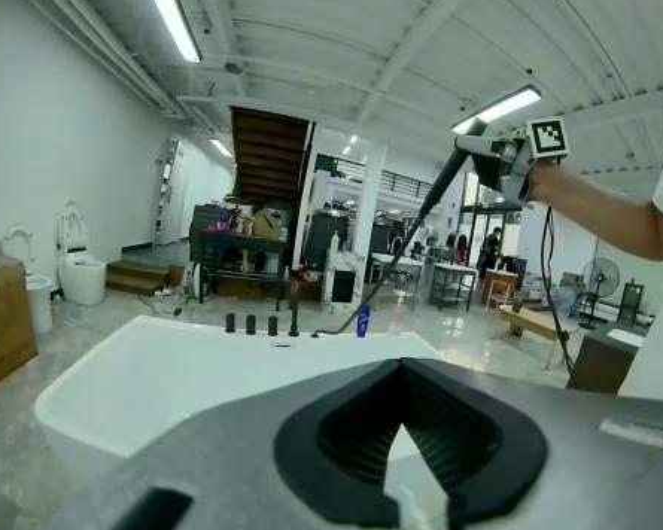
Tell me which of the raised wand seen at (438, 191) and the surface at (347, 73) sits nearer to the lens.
raised wand seen at (438, 191)
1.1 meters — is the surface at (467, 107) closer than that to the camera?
No.
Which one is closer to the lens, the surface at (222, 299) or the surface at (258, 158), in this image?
surface at (222, 299)
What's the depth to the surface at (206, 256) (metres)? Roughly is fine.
3.1
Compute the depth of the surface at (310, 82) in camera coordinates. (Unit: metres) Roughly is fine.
2.5
